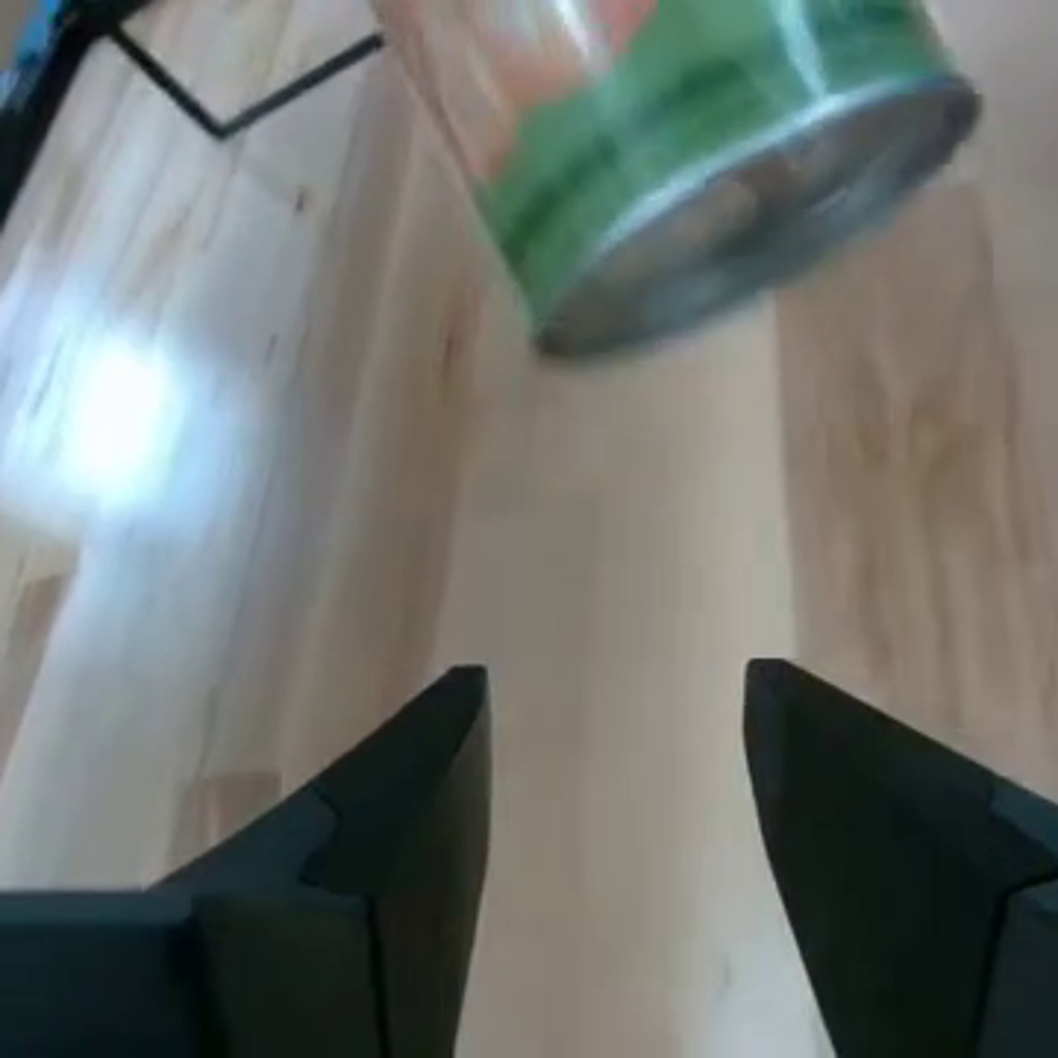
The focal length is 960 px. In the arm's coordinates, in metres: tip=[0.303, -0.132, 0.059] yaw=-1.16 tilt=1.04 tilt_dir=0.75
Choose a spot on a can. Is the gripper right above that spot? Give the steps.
Can: at (709, 148)
Where the gripper would land: (802, 857)
Gap right in the picture ~ 0.030 m (measured in the arm's xy plane; from this camera angle, the point appears left of the landing spot)
Gap up in the picture ~ 0.043 m
Picture right, in the arm's axes = (cos(yaw), sin(yaw)) = (cos(-1.16), sin(-1.16)) = (0.399, -0.917)
Picture up, in the arm's axes = (-sin(yaw), cos(yaw)) = (0.917, 0.399)
Move = gap right * picture right + gap up * picture up = 0.030 * (0.399, -0.917) + 0.043 * (0.917, 0.399) = (0.051, -0.010) m
Goal = tip + move = (0.303, -0.132) + (0.051, -0.010) = (0.354, -0.142) m
Distance to move = sqrt(0.051**2 + (-0.010)**2) = 0.052 m
Lined up (within 0.02 m)? 0.052 >= 0.02, so no
